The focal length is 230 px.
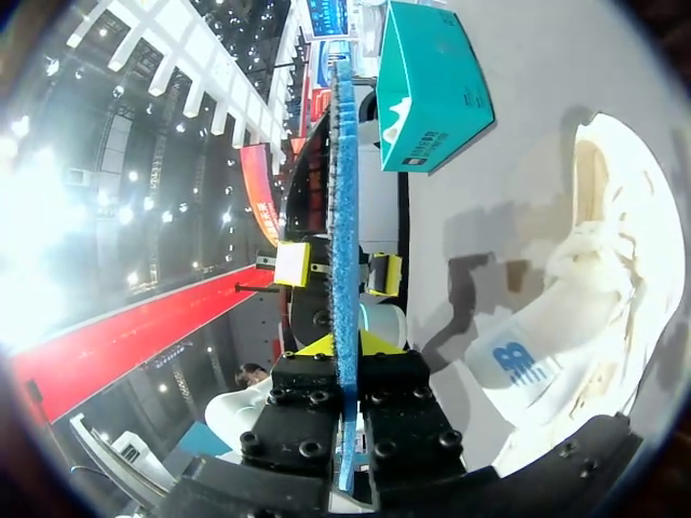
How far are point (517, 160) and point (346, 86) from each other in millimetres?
281

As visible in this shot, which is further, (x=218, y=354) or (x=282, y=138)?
(x=282, y=138)

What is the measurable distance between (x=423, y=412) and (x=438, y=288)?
546mm

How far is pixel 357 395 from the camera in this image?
0.235 feet

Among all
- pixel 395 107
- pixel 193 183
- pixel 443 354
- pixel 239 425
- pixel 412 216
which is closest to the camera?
pixel 239 425

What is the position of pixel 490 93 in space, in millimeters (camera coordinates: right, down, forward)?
(220, -244, 247)

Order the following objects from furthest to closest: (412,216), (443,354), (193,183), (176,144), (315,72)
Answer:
(315,72) > (193,183) > (176,144) > (412,216) > (443,354)

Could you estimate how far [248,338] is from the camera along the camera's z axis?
21.463 ft

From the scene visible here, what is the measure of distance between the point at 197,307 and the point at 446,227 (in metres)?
6.39

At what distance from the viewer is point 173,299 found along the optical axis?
13.723 feet

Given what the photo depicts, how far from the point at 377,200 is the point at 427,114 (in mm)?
2294

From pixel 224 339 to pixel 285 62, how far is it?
1000.7 cm

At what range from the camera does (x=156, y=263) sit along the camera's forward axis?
3900 mm

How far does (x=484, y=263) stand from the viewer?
1.117 feet

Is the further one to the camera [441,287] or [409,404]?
[441,287]

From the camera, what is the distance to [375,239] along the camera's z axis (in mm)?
2571

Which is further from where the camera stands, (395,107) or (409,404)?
(395,107)

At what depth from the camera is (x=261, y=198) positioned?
20.855ft

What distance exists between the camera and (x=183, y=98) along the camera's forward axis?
148.42 inches

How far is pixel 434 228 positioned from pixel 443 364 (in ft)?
1.19

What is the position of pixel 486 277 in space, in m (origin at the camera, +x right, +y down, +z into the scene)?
(0.226, 0.049, 0.332)

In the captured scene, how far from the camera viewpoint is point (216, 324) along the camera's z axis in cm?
575.5

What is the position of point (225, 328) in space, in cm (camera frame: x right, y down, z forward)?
(-396.2, 252.7, 612.8)
